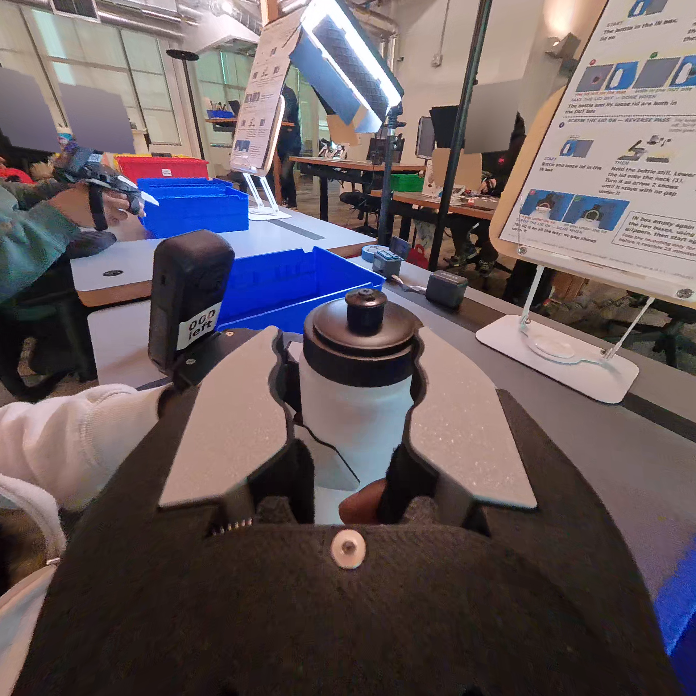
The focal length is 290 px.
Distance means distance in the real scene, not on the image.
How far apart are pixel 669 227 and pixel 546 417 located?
0.893 ft

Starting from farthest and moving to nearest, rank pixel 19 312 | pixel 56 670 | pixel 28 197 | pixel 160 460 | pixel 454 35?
1. pixel 454 35
2. pixel 19 312
3. pixel 28 197
4. pixel 160 460
5. pixel 56 670

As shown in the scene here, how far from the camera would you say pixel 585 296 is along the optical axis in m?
2.49

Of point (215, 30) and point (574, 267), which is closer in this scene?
point (574, 267)

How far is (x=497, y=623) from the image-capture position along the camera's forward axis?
4.2cm

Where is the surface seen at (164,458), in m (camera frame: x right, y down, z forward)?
(-0.043, 0.026, 0.069)

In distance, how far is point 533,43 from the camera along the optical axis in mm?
3472

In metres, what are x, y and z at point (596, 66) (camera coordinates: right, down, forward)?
(0.328, -0.371, 0.385)

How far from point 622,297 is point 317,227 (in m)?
2.87

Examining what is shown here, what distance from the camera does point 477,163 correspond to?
5.690 feet

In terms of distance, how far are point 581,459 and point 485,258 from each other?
2486mm

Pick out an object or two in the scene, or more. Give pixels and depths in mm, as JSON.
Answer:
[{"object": "white sign stand", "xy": [557, 357], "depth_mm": 487}, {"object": "grey bench", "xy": [564, 433], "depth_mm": 368}, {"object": "blue bin", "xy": [286, 286], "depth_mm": 602}]

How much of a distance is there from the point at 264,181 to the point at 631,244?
40.80 inches

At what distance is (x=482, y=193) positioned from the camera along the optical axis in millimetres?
2175

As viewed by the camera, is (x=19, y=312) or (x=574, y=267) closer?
(x=574, y=267)

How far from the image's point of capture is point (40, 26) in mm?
4371

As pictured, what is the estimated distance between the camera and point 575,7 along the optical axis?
11.820 feet

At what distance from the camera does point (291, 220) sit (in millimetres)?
1086
